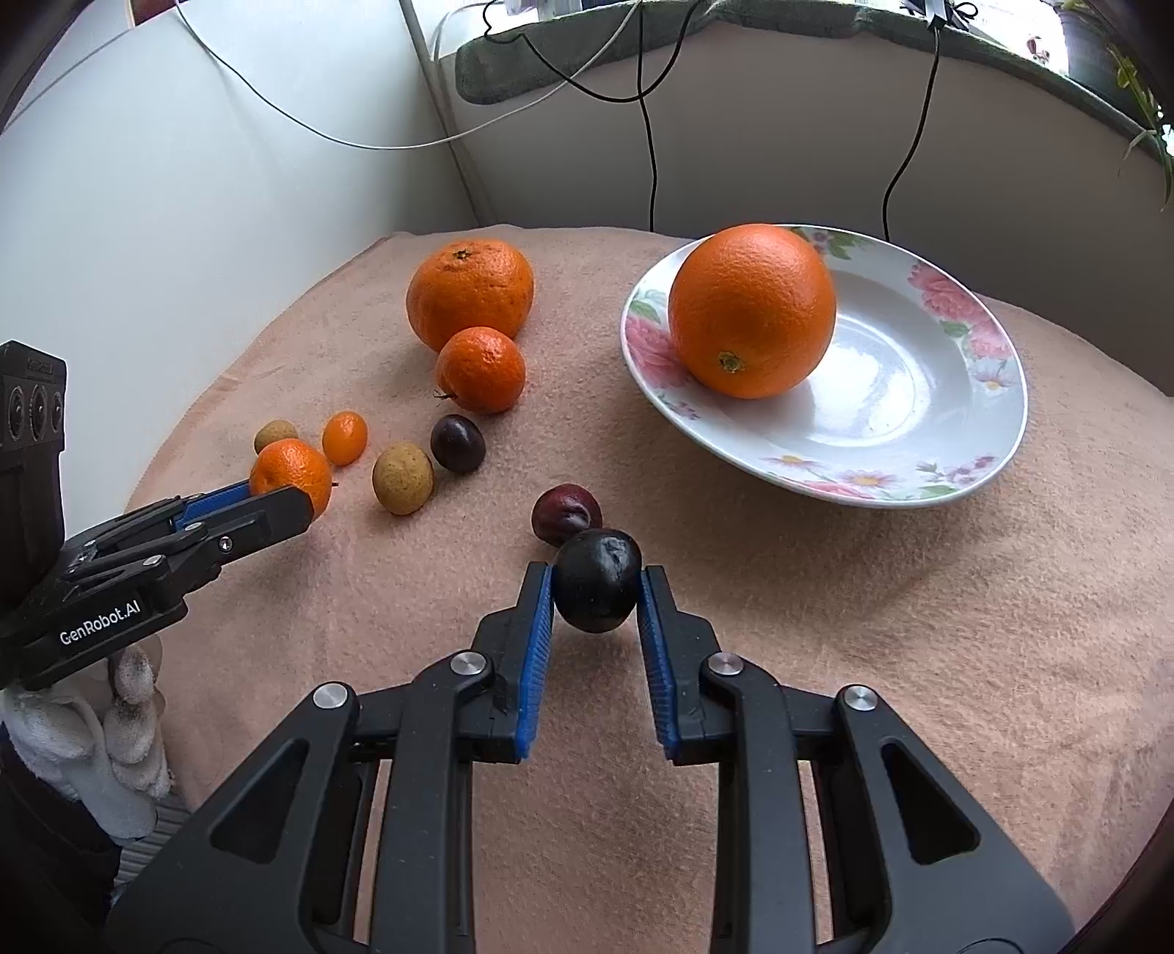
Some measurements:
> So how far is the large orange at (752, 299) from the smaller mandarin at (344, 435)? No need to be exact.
19 centimeters
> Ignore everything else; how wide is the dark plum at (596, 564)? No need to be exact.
2 centimeters
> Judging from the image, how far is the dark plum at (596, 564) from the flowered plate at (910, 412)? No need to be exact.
14 centimeters
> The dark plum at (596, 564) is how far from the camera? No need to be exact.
11 centimeters
